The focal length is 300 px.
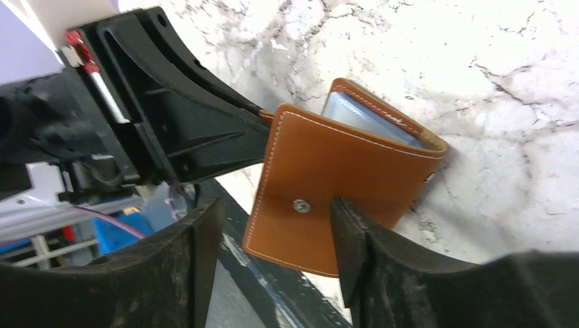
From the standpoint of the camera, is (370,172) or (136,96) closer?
(370,172)

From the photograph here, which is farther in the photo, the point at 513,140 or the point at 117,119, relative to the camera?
the point at 117,119

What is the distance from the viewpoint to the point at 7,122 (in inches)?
6.90

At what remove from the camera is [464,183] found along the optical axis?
0.446 feet

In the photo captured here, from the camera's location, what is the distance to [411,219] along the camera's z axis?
0.163 meters

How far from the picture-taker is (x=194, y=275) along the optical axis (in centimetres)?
9.8

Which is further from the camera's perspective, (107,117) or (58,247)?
(58,247)

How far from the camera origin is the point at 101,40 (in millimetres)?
143

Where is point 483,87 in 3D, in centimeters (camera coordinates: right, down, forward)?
(7.9, -3.2, 12.1)

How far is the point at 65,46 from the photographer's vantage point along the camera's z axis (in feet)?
0.452

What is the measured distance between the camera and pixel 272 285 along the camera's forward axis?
0.312 m

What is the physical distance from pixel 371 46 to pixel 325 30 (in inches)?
1.42

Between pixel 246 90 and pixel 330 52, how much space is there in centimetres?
10.5

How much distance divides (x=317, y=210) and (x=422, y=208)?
0.057 metres

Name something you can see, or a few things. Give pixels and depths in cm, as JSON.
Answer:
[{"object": "metal snap", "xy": [299, 205], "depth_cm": 14.7}]

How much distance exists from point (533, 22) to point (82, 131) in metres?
0.224

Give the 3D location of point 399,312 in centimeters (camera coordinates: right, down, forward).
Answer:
(2.3, 3.1, 6.2)

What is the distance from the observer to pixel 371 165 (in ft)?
0.424
